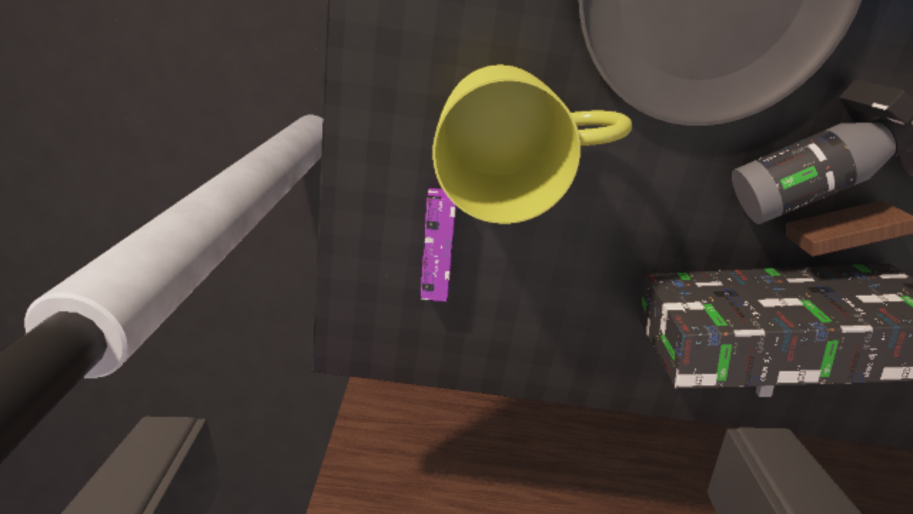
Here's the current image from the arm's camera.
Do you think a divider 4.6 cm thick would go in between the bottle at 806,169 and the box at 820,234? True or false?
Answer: false
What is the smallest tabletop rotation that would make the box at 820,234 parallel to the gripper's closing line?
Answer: 17 deg
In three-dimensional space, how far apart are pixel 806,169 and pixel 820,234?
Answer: 6.3 cm
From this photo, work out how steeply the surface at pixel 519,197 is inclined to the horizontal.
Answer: 89 deg
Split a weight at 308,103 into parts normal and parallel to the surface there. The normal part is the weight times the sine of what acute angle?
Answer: 90 deg
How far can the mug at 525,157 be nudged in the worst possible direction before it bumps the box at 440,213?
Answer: 2.0 cm
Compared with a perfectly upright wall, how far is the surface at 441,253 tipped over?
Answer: 90 deg
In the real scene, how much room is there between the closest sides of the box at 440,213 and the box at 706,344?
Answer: 16.7 cm
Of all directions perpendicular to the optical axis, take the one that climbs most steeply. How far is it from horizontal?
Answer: 25 deg
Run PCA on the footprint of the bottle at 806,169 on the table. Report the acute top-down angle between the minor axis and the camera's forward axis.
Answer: 27 deg
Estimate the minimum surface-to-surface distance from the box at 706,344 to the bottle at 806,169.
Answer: 5.3 cm
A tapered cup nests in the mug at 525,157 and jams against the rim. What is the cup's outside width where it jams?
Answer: 8.7 cm
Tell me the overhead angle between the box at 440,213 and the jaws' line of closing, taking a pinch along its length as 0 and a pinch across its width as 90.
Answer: 86 deg
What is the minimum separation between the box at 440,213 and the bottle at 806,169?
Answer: 21.3 cm
